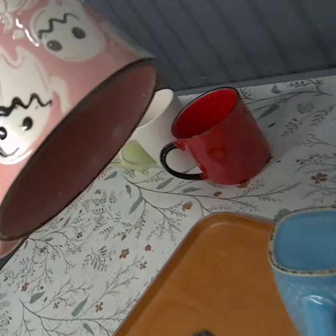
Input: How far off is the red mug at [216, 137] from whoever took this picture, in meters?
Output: 0.478 m.
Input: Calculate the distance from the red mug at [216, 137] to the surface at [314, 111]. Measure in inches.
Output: 5.4 in.
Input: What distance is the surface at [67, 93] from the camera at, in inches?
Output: 4.1 in.
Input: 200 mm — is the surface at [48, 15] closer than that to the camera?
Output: Yes.
